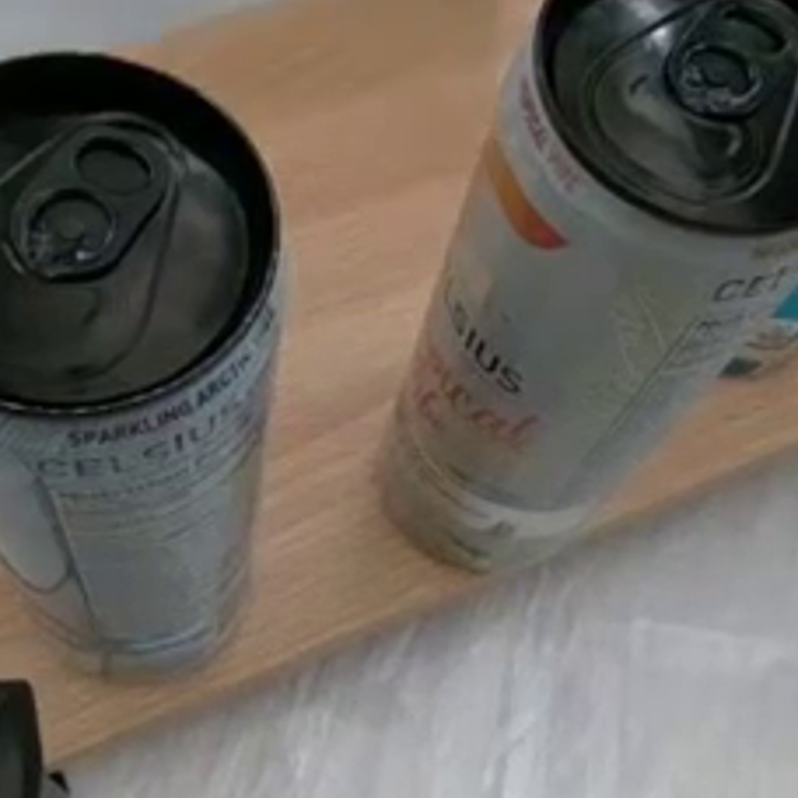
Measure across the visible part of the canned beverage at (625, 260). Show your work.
Physical size: about 5.0 cm
Opposite edges: (475, 181), (747, 324)
Size in pixels = sqrt((747 - 475)^2 + (324 - 181)^2) = 307 px
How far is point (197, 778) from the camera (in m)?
0.322
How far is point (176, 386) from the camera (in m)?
0.140
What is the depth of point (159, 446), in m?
0.151
